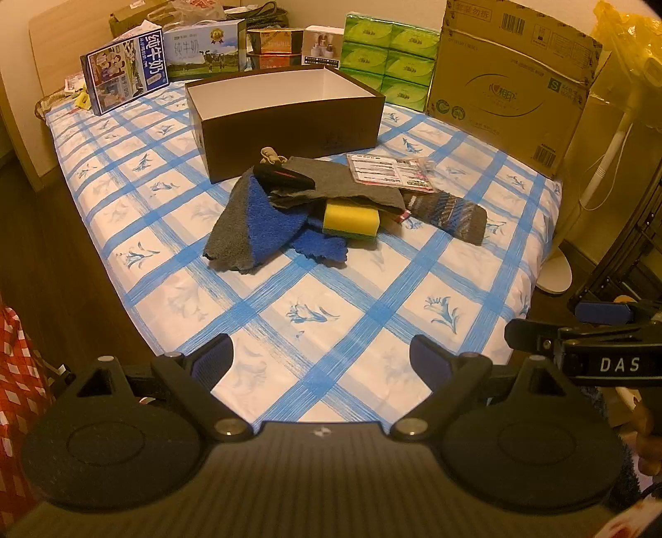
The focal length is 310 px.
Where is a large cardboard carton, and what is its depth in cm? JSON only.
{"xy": [516, 73], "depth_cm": 51.3}
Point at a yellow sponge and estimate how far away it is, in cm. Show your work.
Pixel: (348, 219)
Edges: (324, 214), (379, 223)
Size in the image = √((379 - 324)² + (223 - 214)²) = 56 px
True size ≈ 7.2 cm
Distance from the camera = focal length · true size / size in the image = 310 · 7.2 / 56 = 39.9 cm
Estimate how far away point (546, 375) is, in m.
0.07
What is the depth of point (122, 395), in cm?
6.4
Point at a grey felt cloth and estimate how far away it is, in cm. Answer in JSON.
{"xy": [334, 182], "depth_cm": 43.2}
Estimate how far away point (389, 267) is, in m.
0.40
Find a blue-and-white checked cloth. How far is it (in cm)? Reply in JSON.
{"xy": [320, 337], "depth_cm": 32.9}
